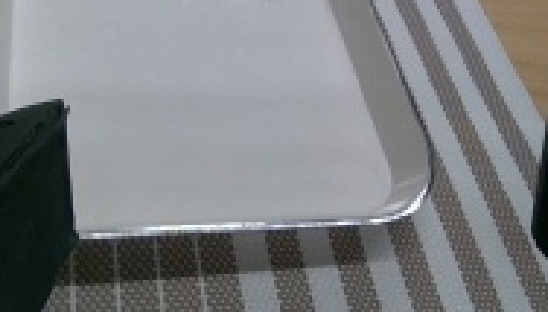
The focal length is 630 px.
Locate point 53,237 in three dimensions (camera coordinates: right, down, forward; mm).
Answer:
(-31, 11, 89)

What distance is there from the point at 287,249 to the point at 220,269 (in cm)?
2.4

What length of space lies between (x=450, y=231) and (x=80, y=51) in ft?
0.494

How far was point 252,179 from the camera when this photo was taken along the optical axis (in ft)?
0.727

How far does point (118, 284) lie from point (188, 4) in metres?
0.124

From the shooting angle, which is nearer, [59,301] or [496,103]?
[59,301]

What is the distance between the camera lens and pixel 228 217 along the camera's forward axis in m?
0.211

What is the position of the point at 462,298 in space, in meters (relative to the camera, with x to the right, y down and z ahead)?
(0.063, 0.047, 0.220)

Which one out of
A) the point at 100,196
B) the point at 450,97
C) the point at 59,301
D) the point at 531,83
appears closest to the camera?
the point at 59,301

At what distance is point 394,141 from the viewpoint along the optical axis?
24.1cm

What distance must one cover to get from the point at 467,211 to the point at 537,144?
0.183 feet

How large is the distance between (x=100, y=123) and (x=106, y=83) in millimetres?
18

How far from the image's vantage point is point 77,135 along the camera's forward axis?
211 mm

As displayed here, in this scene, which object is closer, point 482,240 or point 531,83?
point 482,240

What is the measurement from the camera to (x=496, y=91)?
0.283m

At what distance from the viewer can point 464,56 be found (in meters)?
0.291

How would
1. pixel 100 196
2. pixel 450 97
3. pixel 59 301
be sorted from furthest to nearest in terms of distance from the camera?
pixel 450 97 > pixel 100 196 > pixel 59 301

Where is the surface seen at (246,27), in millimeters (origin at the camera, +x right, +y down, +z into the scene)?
(-12, -54, 262)

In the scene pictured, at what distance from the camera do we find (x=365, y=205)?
22.7 centimetres

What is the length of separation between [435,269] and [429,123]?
64mm

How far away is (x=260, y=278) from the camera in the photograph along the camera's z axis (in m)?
0.203

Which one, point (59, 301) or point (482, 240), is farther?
point (482, 240)

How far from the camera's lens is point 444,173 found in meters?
0.248
